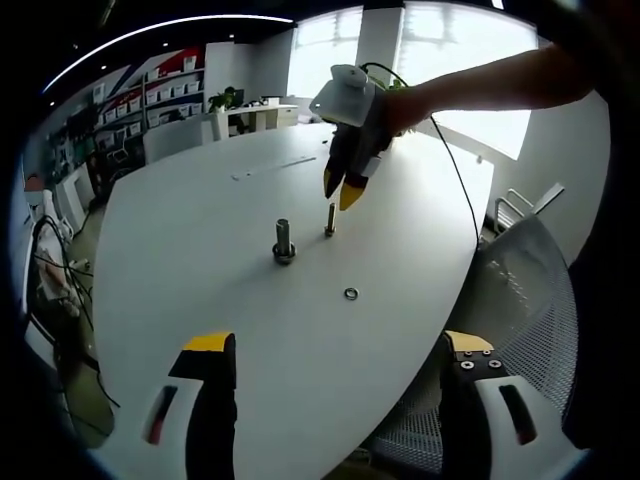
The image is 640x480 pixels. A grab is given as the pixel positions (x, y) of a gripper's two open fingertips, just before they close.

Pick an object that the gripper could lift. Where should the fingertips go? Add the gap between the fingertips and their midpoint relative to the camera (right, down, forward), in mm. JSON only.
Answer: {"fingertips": [[273, 240], [293, 238]], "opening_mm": 30, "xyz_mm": [-70, -8, 303]}

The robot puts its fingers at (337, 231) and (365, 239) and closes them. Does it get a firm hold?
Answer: No

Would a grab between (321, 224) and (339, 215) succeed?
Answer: Yes

